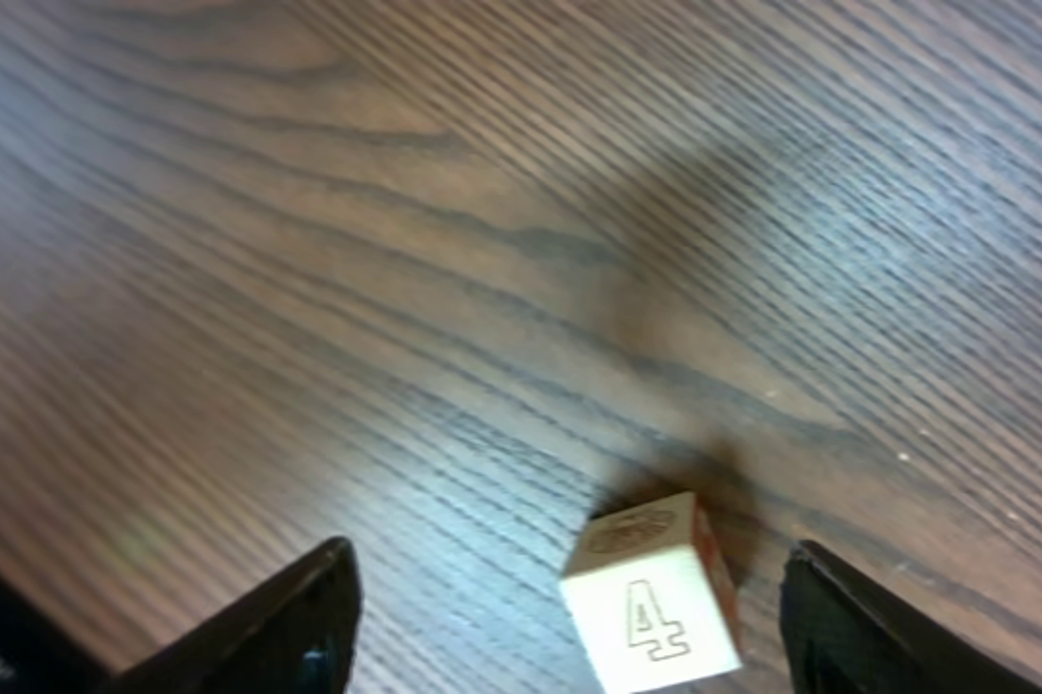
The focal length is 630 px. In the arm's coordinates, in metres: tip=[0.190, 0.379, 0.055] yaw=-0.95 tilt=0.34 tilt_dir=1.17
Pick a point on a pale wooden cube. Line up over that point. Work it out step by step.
Pale wooden cube: at (647, 588)
Going straight down, the gripper lands at: (613, 447)
Gap right in the image ≈ 0.010 m
Gap up in the image ≈ -0.020 m
Image right, in the arm's axes = (cos(yaw), sin(yaw)) = (cos(-0.95), sin(-0.95)) = (0.582, -0.813)
Image up, in the arm's axes = (-sin(yaw), cos(yaw)) = (0.813, 0.582)
Move = gap right × image right + gap up × image up = 0.010 × (0.582, -0.813) + (-0.020) × (0.813, 0.582) = (-0.010, -0.020) m
New position = tip + move = (0.190, 0.379) + (-0.010, -0.020) = (0.180, 0.359) m
Distance to move = √((-0.010)² + (-0.020)²) = 0.022 m
Lined up already (within 0.02 m)? 0.022 ≥ 0.02, so no
